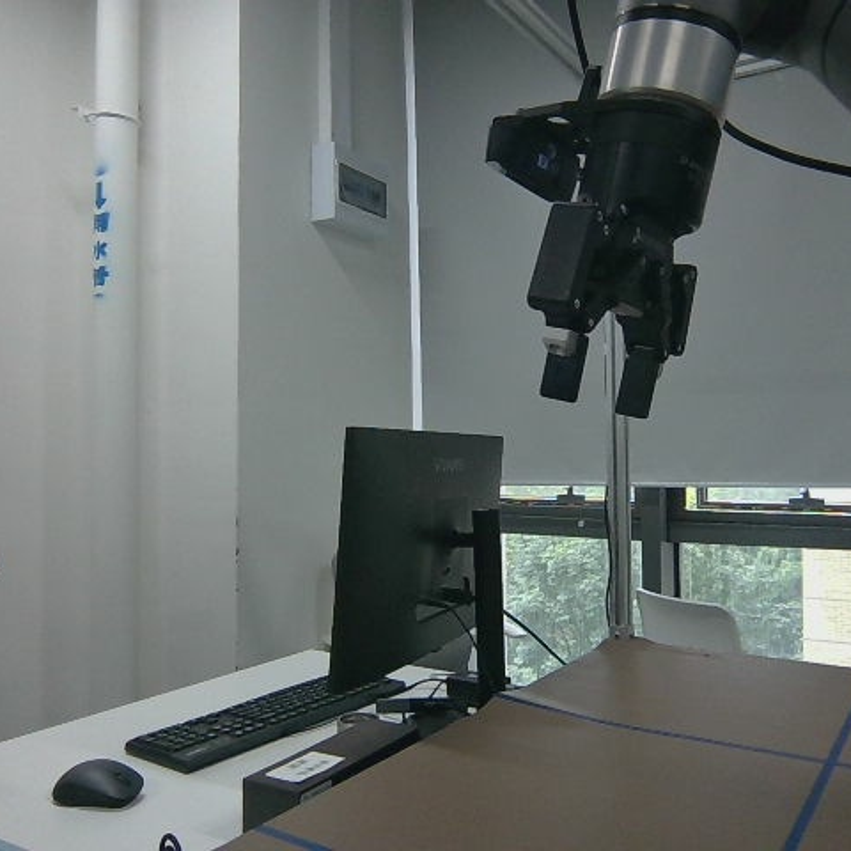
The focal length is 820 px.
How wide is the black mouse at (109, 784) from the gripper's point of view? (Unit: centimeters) ~5.8 cm
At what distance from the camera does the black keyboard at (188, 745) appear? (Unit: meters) ~1.118 m
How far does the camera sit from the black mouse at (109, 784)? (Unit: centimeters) ~97.9 cm
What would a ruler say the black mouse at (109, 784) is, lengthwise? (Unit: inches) ~3.9 in
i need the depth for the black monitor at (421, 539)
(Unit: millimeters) ~1139 mm
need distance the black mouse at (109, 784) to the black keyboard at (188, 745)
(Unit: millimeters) ~145 mm
